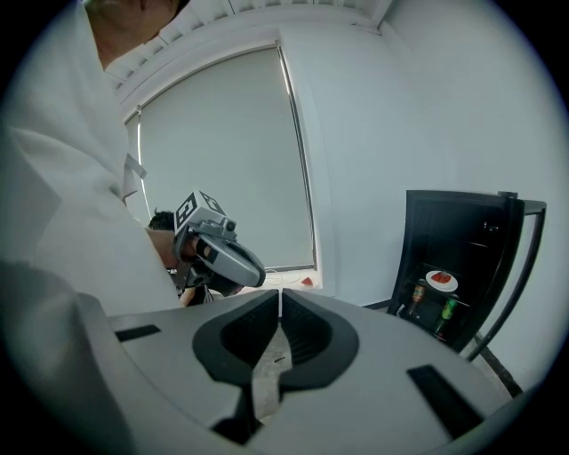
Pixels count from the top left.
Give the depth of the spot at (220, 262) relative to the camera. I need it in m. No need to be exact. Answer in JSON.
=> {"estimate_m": 0.15}
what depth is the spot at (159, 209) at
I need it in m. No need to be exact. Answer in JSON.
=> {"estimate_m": 0.57}
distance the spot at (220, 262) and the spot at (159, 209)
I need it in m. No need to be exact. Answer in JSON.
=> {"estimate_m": 0.74}
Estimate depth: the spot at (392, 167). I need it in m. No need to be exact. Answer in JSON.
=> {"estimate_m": 0.49}
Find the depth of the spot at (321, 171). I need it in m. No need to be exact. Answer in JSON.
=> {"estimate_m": 0.54}
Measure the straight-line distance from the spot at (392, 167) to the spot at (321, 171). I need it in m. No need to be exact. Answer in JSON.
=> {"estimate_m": 0.34}
